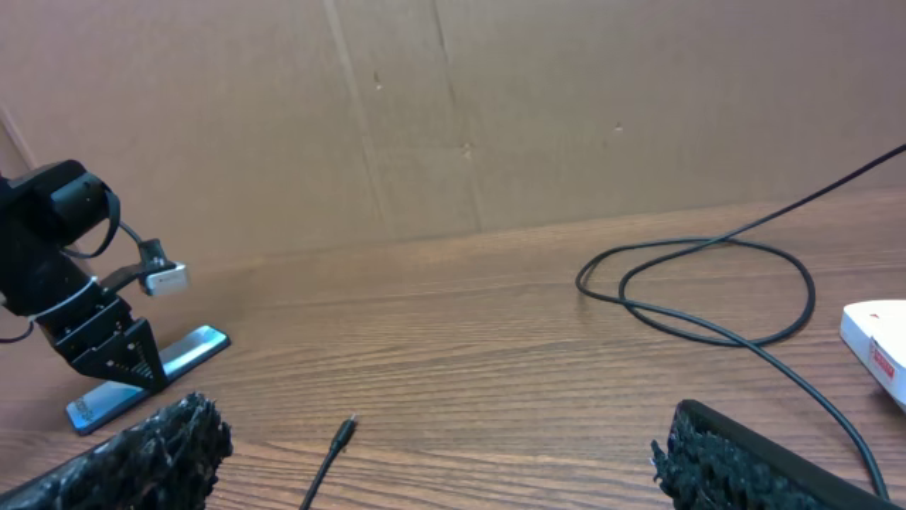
Operator: On which side, left or right, of the fingers is the white adapter at (872, 326)?
Robot: right
Operator: Robot, how far forward along the tool axis is the white adapter at (872, 326) from your fingertips, in meters? No need to be exact.
Robot: 0.17
